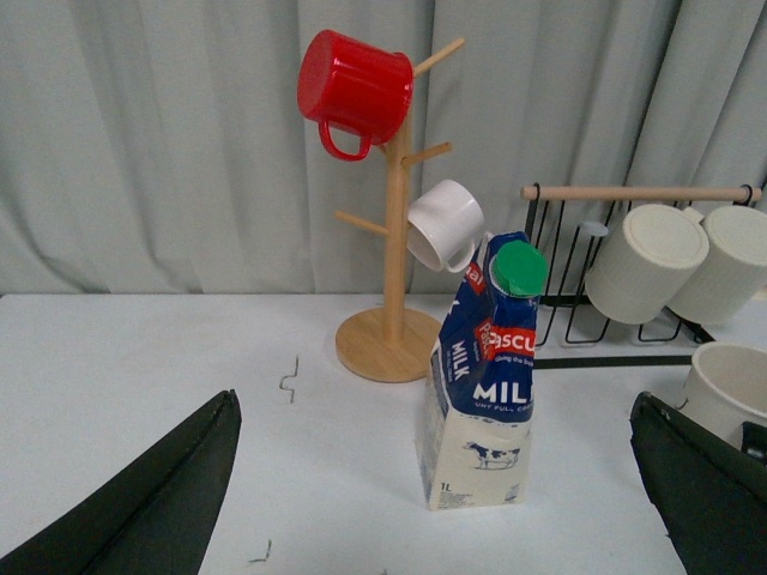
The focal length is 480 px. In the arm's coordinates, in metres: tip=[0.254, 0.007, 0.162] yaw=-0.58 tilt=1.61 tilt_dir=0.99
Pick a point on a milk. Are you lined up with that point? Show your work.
Milk: pixel (484, 377)
Where the gripper would land, going straight down: below the picture
Offset right in the picture ≈ 0.056 m
Offset up in the picture ≈ 0.150 m
Picture right, in the arm's axes = (cos(yaw), sin(yaw)) = (cos(-0.58), sin(-0.58)) = (0.836, -0.548)
Picture up, in the arm's axes = (-sin(yaw), cos(yaw)) = (0.548, 0.836)
Move = offset right × picture right + offset up × picture up = 0.056 × (0.836, -0.548) + 0.150 × (0.548, 0.836) = (0.129, 0.095) m
New position = tip + move = (0.254, 0.007) + (0.129, 0.095) = (0.383, 0.102) m
Distance to move = √(0.129² + 0.095²) = 0.160 m
Lined up (within 0.02 m)? 0.160 ≥ 0.02, so no
